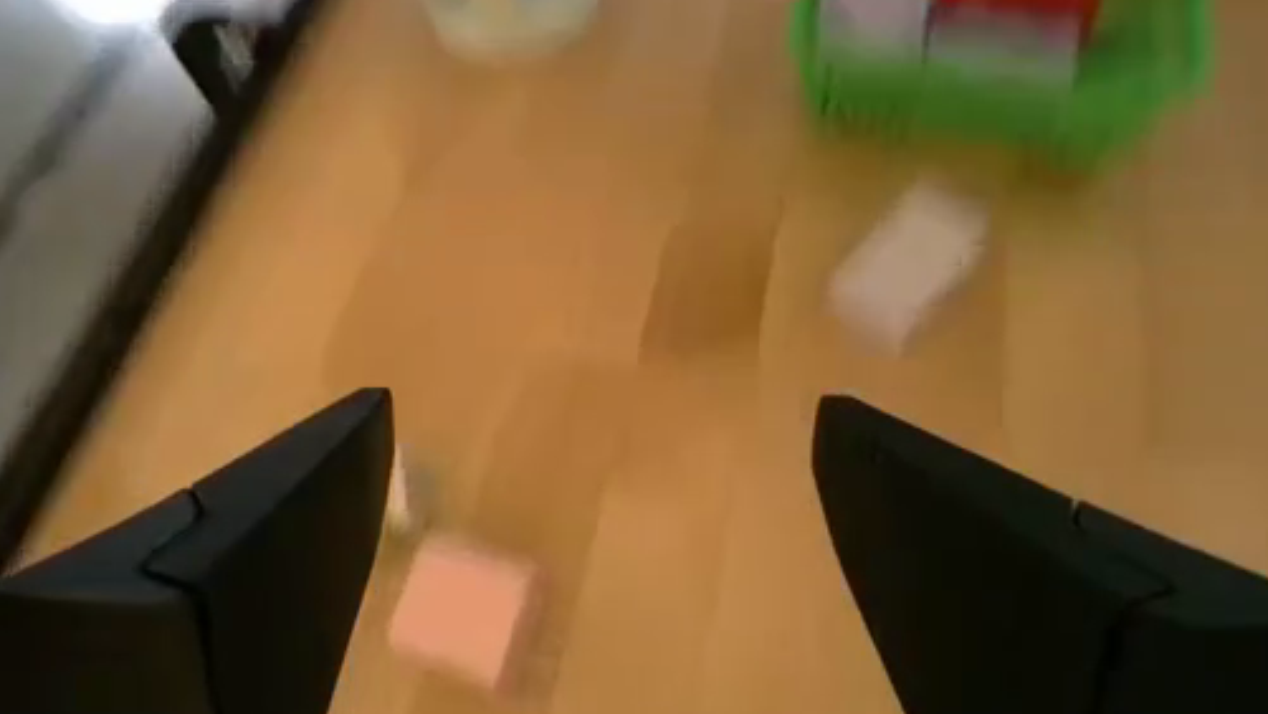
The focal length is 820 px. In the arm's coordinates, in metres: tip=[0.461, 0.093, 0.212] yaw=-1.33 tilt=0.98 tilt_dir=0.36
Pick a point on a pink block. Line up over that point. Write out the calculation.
Pink block: pixel (461, 613)
Spot straight below the gripper: (665, 694)
Gap right in the picture ≈ -0.067 m
Gap up in the picture ≈ 0.023 m
Picture right, in the arm's axes = (cos(yaw), sin(yaw)) = (cos(-1.33), sin(-1.33)) = (0.238, -0.971)
Picture up, in the arm's axes = (-sin(yaw), cos(yaw)) = (0.971, 0.238)
Move = gap right × picture right + gap up × picture up = -0.067 × (0.238, -0.971) + 0.023 × (0.971, 0.238) = (0.006, 0.071) m
Target = tip + move = (0.461, 0.093) + (0.006, 0.071) = (0.467, 0.164) m
Distance to move = √(0.006² + 0.071²) = 0.071 m
Lined up before moving (within 0.02 m)? 0.071 ≥ 0.02, so no
